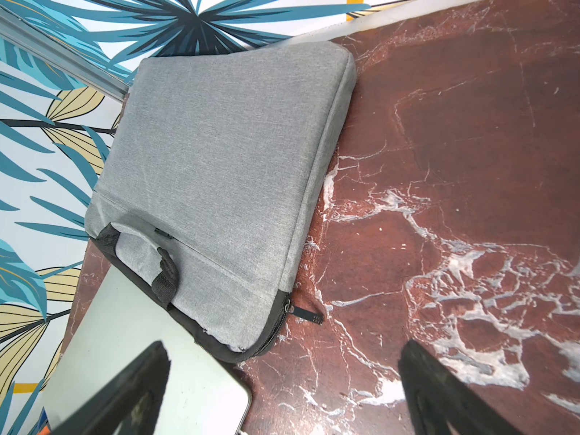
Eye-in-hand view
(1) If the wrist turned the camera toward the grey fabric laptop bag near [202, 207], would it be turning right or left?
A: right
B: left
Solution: B
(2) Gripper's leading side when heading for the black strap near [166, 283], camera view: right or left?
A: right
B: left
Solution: B
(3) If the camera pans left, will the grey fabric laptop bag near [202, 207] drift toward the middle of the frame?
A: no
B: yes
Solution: B
